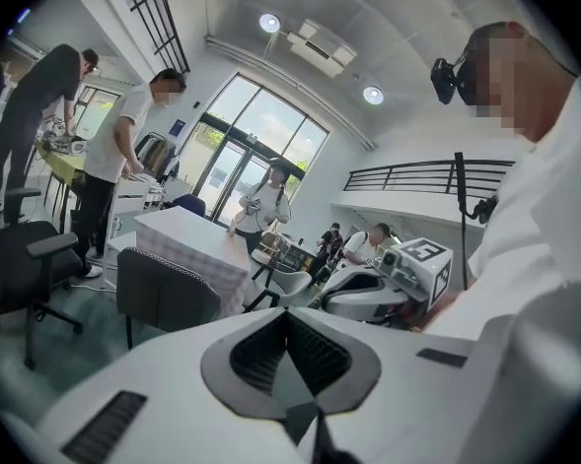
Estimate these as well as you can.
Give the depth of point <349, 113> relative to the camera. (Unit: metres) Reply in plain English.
It's 3.92 m away.
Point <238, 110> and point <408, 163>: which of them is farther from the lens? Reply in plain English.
Point <238, 110>, by depth.
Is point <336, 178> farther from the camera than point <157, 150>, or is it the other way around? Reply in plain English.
Point <336, 178> is farther.
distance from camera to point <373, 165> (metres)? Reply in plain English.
I'd estimate 3.95 m.
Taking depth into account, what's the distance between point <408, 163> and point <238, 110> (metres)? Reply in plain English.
That's roughly 4.76 m.
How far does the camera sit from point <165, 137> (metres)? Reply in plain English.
Close to 2.73 m.
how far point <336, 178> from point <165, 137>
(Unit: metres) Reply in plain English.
I get 5.02 m.
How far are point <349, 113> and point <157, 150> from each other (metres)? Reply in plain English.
I get 5.53 m.
